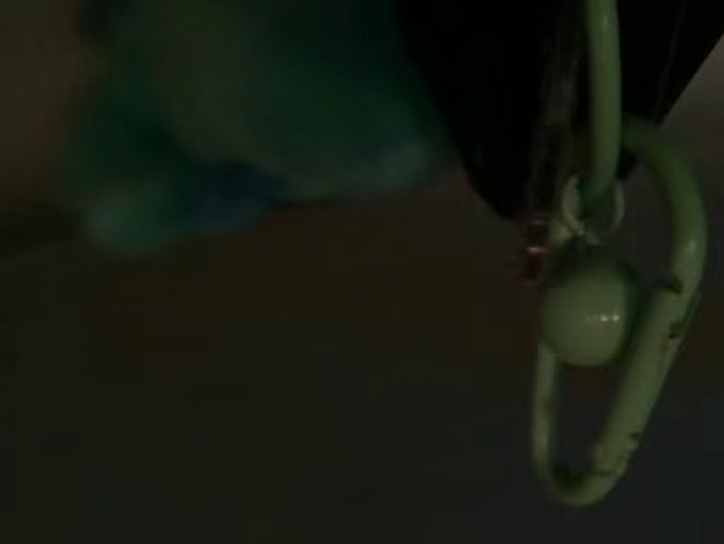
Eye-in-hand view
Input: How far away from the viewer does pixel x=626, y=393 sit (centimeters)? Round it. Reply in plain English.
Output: It's 8cm away.
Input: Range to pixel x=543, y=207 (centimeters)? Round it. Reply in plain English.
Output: Looks like 8cm.
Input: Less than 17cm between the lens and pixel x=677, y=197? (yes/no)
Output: Yes
